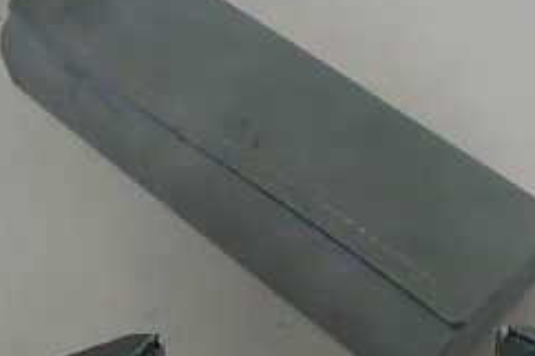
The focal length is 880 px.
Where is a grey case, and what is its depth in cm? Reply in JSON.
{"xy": [385, 233], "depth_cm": 18.1}
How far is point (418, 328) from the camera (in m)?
0.173
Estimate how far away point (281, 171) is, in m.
0.191
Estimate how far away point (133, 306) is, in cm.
20.3
